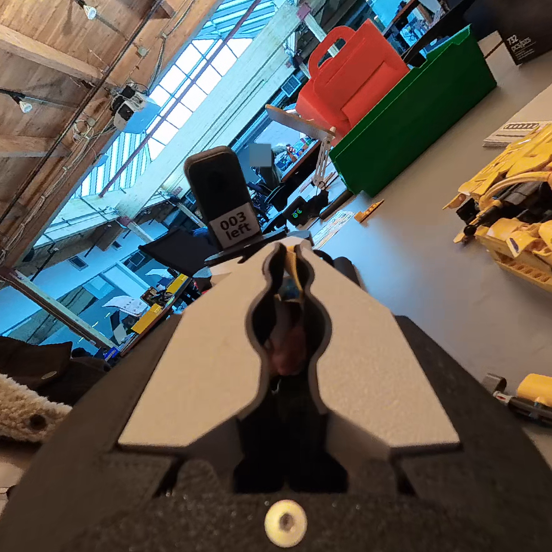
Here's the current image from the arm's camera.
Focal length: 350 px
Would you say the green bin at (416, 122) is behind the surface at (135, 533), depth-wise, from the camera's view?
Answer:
yes
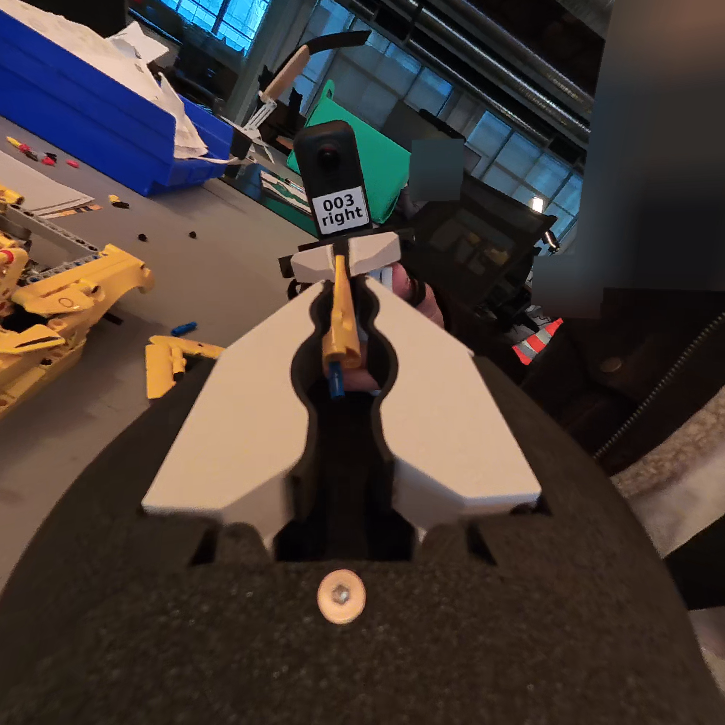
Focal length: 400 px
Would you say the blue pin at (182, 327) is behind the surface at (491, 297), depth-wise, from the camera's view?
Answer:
no
